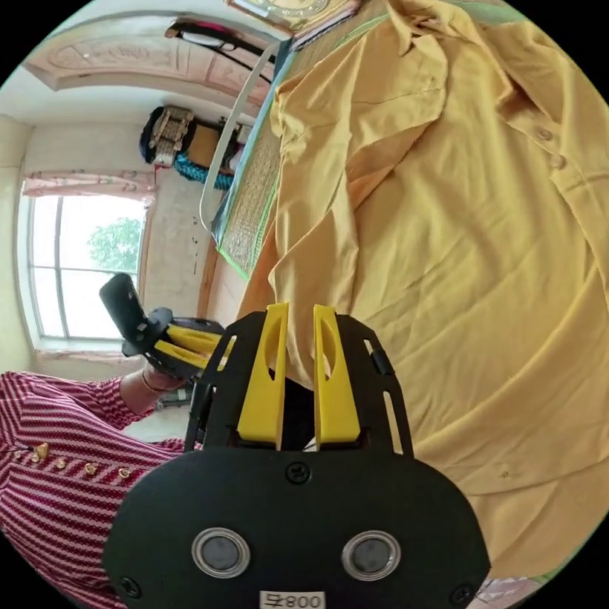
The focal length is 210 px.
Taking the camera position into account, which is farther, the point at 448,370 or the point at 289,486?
the point at 448,370

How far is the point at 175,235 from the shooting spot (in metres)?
2.497

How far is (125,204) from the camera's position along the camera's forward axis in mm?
1993

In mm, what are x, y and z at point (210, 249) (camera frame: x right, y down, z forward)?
(-1379, -814, 2846)

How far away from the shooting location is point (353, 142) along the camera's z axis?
0.877ft

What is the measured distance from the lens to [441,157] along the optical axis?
0.170 metres

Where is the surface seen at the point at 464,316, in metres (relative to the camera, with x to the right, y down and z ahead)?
(0.144, 0.010, 0.156)

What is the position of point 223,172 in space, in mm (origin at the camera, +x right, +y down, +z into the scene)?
(-860, -1420, 1898)

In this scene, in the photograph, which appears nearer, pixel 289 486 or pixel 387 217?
pixel 289 486

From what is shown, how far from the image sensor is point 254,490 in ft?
0.124

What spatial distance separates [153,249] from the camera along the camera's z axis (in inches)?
95.03

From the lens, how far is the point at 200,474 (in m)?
0.039

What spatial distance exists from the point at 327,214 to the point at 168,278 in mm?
3183

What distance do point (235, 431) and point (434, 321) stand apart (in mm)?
191

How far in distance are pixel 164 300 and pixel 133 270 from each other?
68.5 cm

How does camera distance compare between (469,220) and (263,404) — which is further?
(469,220)

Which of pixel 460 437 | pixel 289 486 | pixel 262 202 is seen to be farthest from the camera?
pixel 262 202

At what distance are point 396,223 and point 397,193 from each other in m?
0.039

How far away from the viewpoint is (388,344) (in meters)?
0.210

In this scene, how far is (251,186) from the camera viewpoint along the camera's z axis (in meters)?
0.581

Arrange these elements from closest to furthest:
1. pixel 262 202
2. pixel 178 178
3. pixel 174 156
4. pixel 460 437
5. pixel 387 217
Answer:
pixel 460 437, pixel 387 217, pixel 262 202, pixel 174 156, pixel 178 178

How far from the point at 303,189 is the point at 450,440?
1.355ft

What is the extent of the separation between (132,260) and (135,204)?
0.832m
